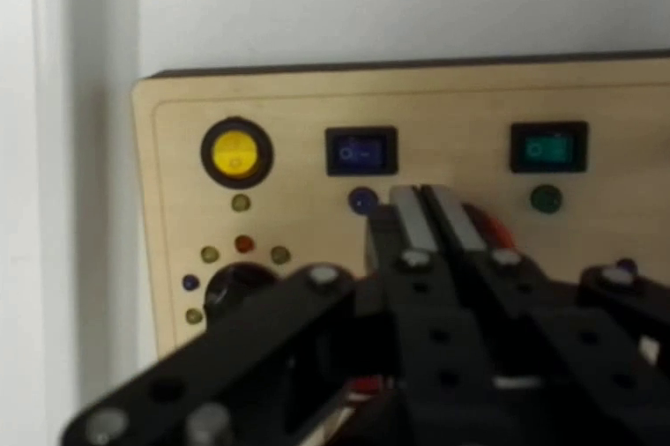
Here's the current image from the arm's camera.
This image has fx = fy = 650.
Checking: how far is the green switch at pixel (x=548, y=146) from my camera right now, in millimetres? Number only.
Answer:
183
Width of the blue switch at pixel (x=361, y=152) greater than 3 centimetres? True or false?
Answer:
false
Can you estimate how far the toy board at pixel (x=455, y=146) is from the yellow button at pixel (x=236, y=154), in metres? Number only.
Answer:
0.065
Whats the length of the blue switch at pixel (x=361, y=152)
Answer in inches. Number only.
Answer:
0.8
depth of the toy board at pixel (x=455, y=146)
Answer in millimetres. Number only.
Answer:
187
